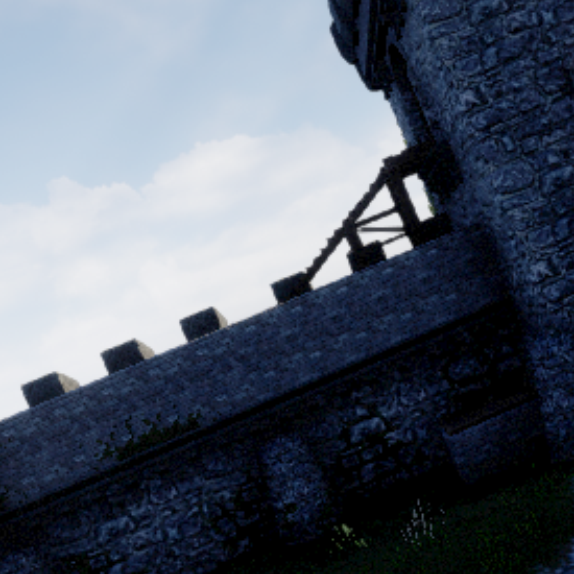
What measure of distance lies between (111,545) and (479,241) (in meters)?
14.6

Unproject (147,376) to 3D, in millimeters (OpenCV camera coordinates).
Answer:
(-4002, 2686, 20937)

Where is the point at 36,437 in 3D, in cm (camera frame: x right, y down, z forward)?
(-717, 444, 2119)

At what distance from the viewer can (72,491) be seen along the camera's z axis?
69.4 ft

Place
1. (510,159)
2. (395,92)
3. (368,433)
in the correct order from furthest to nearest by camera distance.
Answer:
(395,92) → (368,433) → (510,159)

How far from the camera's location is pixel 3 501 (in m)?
21.2

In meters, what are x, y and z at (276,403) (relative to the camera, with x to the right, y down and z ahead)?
(-0.18, 3.56, 20.66)

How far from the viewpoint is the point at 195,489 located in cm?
2119

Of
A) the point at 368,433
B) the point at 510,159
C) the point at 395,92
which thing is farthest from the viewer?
the point at 395,92

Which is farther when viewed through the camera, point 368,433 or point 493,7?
point 368,433

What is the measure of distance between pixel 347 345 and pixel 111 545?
30.8ft

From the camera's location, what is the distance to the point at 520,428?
58.9 ft

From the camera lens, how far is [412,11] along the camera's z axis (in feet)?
59.5

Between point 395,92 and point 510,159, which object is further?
point 395,92

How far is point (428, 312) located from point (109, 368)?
12060mm

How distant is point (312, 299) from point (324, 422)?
12.7ft

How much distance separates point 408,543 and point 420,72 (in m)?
13.4

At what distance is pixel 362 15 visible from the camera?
22.8 m

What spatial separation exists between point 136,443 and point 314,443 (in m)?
5.26

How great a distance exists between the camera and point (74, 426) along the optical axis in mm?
21092

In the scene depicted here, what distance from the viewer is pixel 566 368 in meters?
16.3

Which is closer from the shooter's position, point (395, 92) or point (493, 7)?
point (493, 7)

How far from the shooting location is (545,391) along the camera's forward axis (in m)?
16.7
